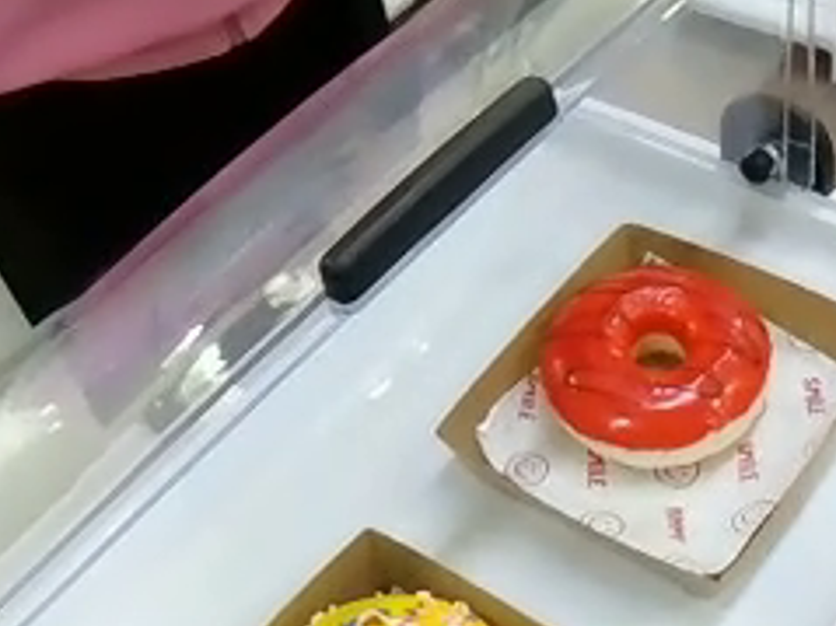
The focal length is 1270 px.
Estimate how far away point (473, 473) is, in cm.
51.4
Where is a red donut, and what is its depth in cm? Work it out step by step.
Position in the image: (659, 358)
Edges: (540, 367), (767, 367)
Apparent size = 767 - 540 = 227 px
Real size ~ 9.0 cm
Depth = focal length * real size / apparent size = 1270 * 9.0 / 227 = 50.4 cm
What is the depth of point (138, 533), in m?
0.526
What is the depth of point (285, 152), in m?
0.374
